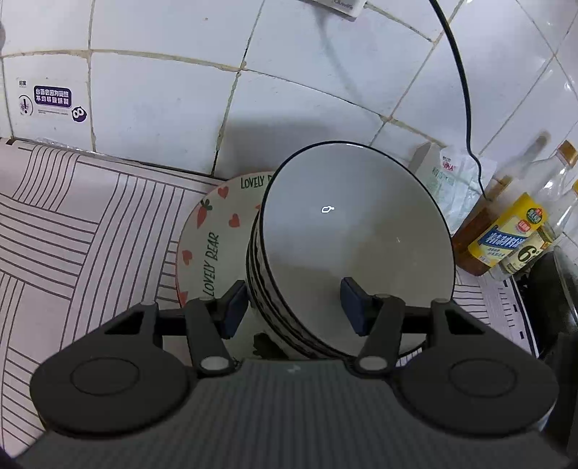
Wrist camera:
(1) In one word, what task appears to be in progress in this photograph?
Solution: Grasping
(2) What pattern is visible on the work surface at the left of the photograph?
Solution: The surface bears thin dark lines, some straight and some curved, on a pale background.
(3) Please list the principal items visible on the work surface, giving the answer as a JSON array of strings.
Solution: ["round white-rimmed vessel", "plate", "bottles", "plastic bag"]
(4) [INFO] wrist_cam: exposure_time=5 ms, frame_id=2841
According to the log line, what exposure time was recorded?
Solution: The recorded exposure time was 5 ms.
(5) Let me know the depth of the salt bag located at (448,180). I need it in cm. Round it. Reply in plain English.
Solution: I'd say 27 cm.
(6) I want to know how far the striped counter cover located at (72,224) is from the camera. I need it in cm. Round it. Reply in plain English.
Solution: About 19 cm.
